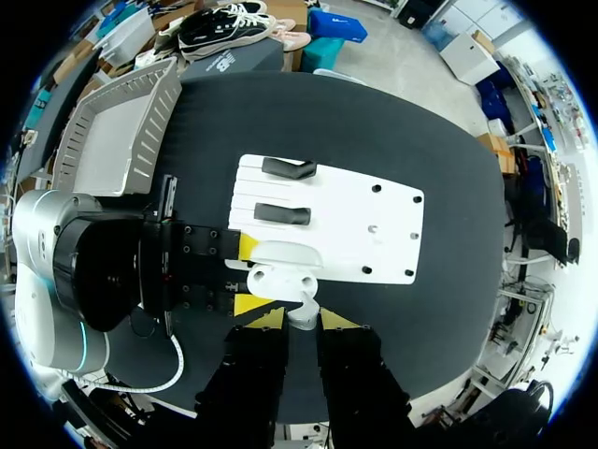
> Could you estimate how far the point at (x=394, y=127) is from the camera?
about 290 mm
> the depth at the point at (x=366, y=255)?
about 277 mm
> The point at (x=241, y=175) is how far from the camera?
about 255 mm
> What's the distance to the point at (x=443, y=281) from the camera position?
about 309 mm
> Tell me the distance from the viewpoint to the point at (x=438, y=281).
about 307 mm
